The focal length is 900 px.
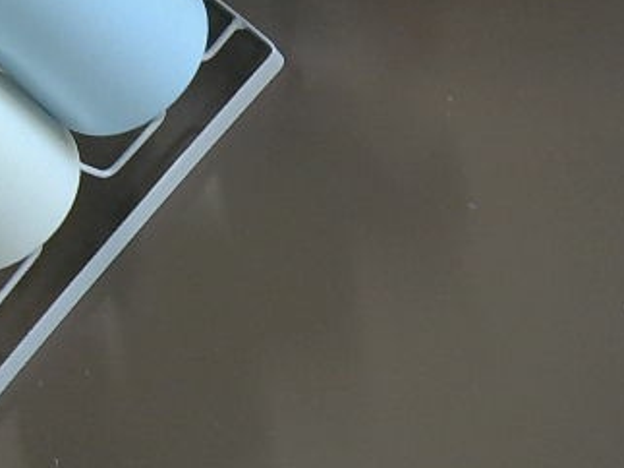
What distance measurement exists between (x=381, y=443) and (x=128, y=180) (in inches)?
6.85

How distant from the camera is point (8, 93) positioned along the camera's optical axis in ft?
1.09

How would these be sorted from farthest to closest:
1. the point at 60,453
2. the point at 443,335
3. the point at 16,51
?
the point at 60,453
the point at 443,335
the point at 16,51

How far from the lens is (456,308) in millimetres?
390

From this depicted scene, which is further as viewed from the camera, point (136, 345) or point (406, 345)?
point (136, 345)

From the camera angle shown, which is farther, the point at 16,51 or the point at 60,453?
the point at 60,453

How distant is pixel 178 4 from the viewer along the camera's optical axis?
1.118 ft

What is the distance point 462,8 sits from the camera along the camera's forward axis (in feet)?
1.37

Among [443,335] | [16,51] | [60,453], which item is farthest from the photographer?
[60,453]

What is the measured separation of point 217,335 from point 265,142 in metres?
0.09

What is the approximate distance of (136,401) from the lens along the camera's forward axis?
0.42 meters

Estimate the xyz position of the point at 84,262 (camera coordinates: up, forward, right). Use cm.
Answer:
(-1.4, 43.9, -10.8)

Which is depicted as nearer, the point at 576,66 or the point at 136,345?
the point at 576,66

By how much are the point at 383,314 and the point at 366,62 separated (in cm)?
11.9

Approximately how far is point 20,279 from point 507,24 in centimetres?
26.1

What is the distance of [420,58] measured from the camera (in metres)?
0.42

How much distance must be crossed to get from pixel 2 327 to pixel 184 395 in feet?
0.32

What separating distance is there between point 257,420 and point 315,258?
7.7 cm

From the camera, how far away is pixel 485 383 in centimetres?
38.0

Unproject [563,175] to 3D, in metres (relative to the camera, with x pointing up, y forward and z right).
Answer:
(0.026, 0.389, 0.110)

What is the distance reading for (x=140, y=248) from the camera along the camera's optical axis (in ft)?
1.43

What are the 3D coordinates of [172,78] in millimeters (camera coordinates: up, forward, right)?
(58, 343, -51)

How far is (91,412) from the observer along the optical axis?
1.398 feet
